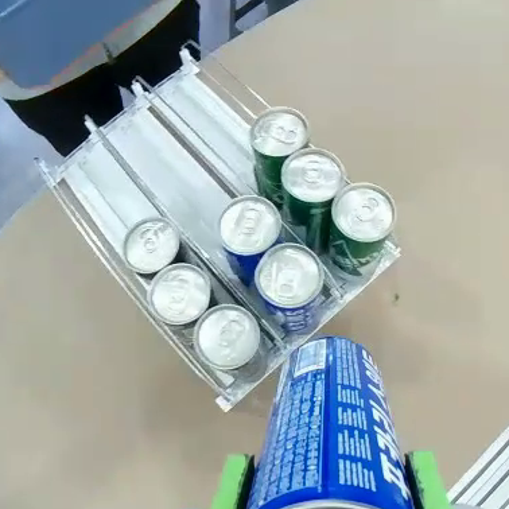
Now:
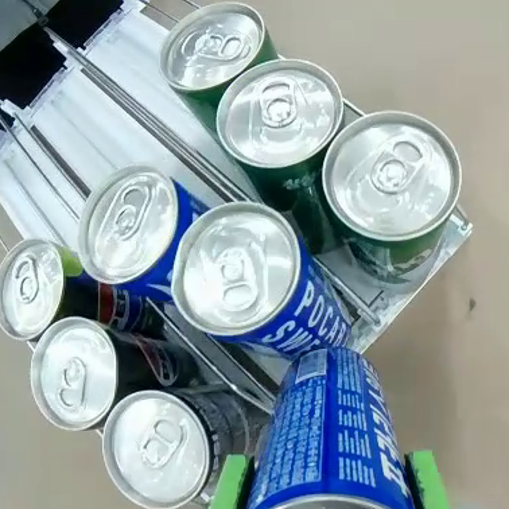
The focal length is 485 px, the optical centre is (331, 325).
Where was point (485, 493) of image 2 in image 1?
[399, 414]
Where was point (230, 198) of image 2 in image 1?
hidden
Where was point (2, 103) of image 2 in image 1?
[86, 120]
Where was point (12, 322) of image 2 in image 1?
[133, 262]
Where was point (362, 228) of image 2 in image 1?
[349, 234]
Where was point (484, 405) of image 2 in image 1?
[400, 358]
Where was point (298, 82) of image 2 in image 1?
[322, 161]
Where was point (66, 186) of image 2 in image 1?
[134, 190]
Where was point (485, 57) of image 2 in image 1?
[423, 146]
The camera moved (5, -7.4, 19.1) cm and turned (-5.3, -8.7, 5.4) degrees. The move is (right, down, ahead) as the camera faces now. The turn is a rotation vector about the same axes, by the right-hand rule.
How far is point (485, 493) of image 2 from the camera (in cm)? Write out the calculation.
Same point in image 1: (399, 414)
Lens distortion: too large to triangulate
Estimated depth: about 29.7 cm
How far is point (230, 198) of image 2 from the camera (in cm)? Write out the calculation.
Same point in image 1: hidden, so can't triangulate
Estimated depth: about 32.8 cm
